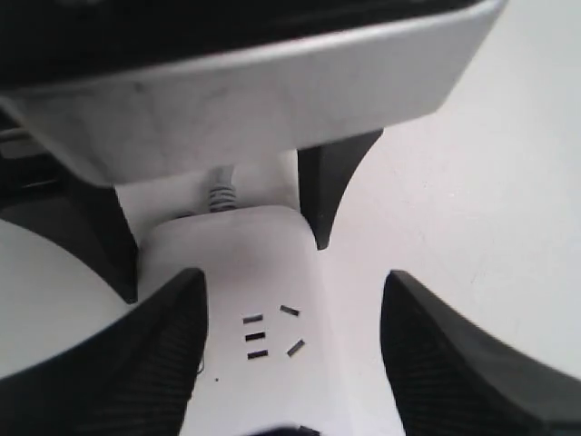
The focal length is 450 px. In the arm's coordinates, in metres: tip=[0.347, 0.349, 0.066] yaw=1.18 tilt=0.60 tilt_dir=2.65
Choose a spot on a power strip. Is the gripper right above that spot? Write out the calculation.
Power strip: at (264, 273)
Going straight down, the gripper lands at: (280, 321)
Error right in the picture ≈ -0.007 m
Error up in the picture ≈ 0.018 m
Picture right, in the arm's axes = (cos(yaw), sin(yaw)) = (cos(1.18), sin(1.18)) = (0.381, 0.925)
Picture up, in the arm's axes = (-sin(yaw), cos(yaw)) = (-0.925, 0.381)
Move = error right × picture right + error up × picture up = -0.007 × (0.381, 0.925) + 0.018 × (-0.925, 0.381) = (-0.019, 0.000) m
Target = tip + move = (0.347, 0.349) + (-0.019, 0.000) = (0.328, 0.349) m
Distance to move = √((-0.019)² + 0.000²) = 0.019 m
Lined up (within 0.02 m)? 0.019 < 0.02, so yes
